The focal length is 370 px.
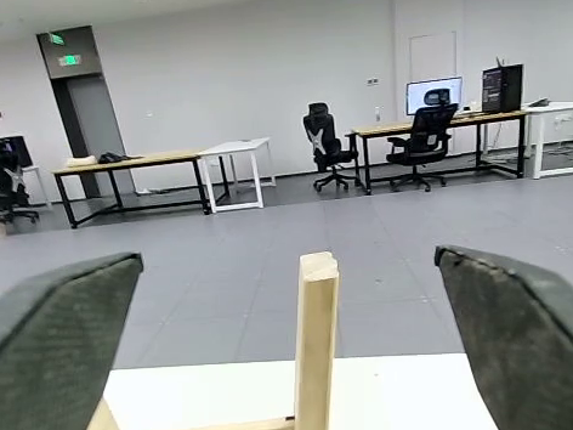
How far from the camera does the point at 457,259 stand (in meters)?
0.088

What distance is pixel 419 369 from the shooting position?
36.1 centimetres

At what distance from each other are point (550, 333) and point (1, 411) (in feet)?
0.277

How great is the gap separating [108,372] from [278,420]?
14.9cm

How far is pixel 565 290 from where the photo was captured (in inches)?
2.53

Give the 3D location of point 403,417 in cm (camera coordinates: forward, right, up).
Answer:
(31.8, 10.3, -17.8)

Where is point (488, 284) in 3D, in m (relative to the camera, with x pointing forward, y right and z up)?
(0.074, 0.041, -0.014)

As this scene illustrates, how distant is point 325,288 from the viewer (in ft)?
0.494

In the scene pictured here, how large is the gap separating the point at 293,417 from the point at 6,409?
18.4 cm

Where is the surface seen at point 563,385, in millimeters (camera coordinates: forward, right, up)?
(53, 41, -25)

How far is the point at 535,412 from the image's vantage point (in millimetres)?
58

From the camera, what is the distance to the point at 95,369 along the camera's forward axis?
0.077 m

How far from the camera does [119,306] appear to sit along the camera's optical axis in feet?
0.288

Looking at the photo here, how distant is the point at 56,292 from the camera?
6.8cm

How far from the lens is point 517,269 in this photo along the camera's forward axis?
70 mm
